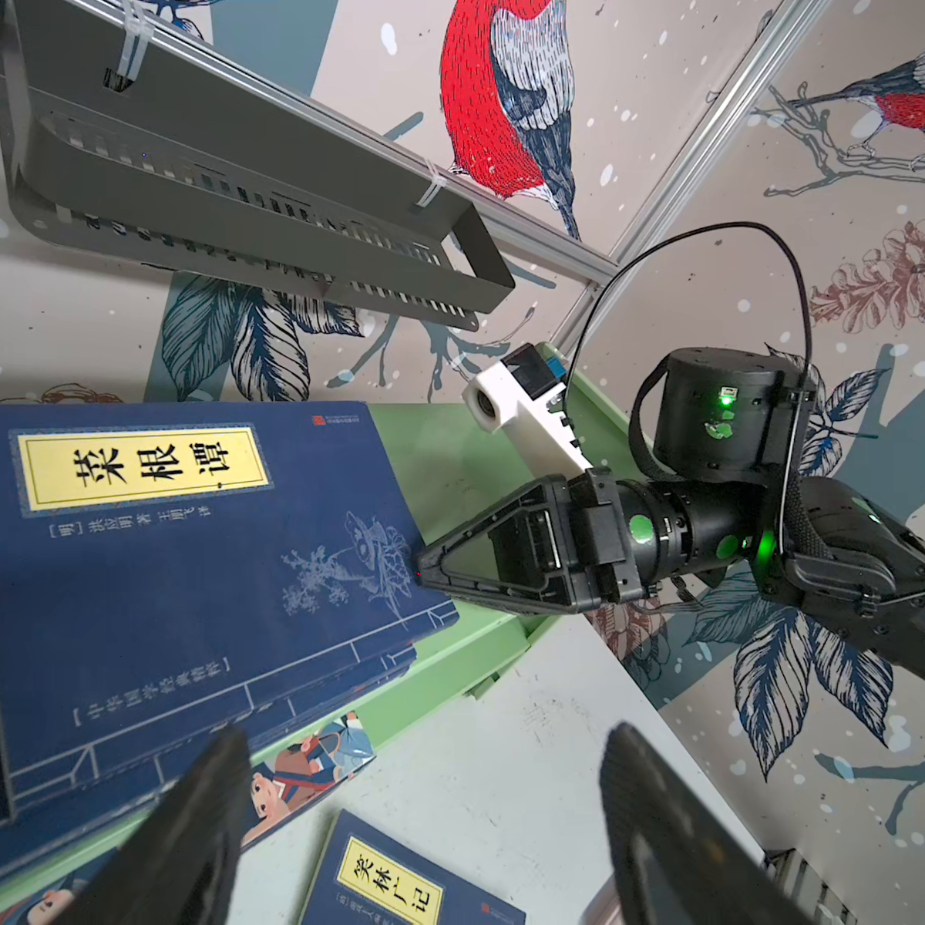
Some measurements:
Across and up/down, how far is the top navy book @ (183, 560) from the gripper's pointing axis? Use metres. left by 0.097m, then down by 0.046m
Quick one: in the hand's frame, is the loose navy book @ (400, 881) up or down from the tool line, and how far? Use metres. down by 0.409m
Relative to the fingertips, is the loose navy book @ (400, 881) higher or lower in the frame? lower
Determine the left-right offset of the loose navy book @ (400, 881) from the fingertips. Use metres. left by 0.017m
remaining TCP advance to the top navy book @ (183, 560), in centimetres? 11.3cm
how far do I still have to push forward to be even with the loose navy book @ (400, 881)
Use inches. 7.0in
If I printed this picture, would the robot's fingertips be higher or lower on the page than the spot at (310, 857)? higher
